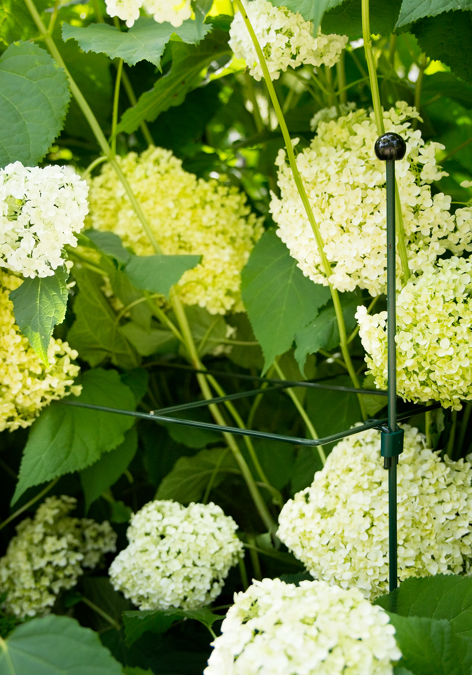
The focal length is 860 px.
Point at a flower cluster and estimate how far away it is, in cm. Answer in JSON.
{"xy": [181, 223], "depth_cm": 115.6}
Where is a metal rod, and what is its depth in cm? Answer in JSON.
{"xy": [246, 431], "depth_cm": 85.2}
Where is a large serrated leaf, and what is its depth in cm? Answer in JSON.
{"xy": [132, 40], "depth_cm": 93.1}
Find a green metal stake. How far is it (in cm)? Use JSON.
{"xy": [391, 433], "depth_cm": 84.8}
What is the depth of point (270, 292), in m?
1.021
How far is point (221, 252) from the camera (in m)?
1.137
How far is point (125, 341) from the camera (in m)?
1.184
